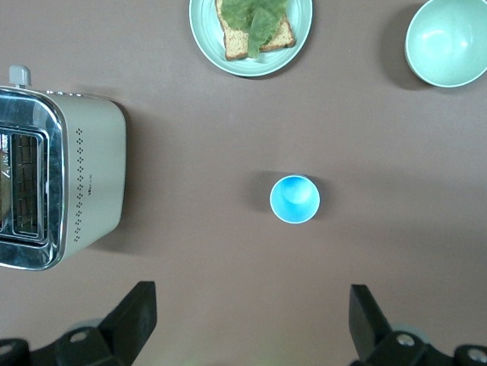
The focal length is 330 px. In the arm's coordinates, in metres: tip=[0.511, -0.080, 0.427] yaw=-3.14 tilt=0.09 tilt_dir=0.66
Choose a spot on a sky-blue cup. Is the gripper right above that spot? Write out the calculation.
Sky-blue cup: pixel (294, 199)
Spot straight below the gripper: (284, 180)
Error right in the picture ≈ 0.017 m
Error up in the picture ≈ -0.037 m
Picture right, in the arm's axes = (cos(yaw), sin(yaw)) = (cos(-3.14), sin(-3.14)) = (-1.000, -0.002)
Picture up, in the arm's axes = (-sin(yaw), cos(yaw)) = (0.002, -1.000)
Move = error right * picture right + error up * picture up = 0.017 * (-1.000, -0.002) + (-0.037) * (0.002, -1.000) = (-0.017, 0.037) m
Goal = tip + move = (0.511, -0.080) + (-0.017, 0.037) = (0.494, -0.043) m
Length of the move = sqrt((-0.017)^2 + 0.037^2) = 0.041 m
Lined up (within 0.02 m)? 0.041 >= 0.02, so no
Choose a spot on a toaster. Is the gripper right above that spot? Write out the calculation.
Toaster: pixel (63, 140)
Spot straight below the gripper: (284, 180)
Error right in the picture ≈ -0.285 m
Error up in the picture ≈ 0.077 m
Picture right, in the arm's axes = (cos(yaw), sin(yaw)) = (cos(-3.14), sin(-3.14)) = (-1.000, -0.002)
Picture up, in the arm's axes = (-sin(yaw), cos(yaw)) = (0.002, -1.000)
Move = error right * picture right + error up * picture up = -0.285 * (-1.000, -0.002) + 0.077 * (0.002, -1.000) = (0.285, -0.076) m
Goal = tip + move = (0.511, -0.080) + (0.285, -0.076) = (0.796, -0.156) m
Length of the move = sqrt(0.285^2 + (-0.076)^2) = 0.295 m
Lined up (within 0.02 m)? 0.295 >= 0.02, so no
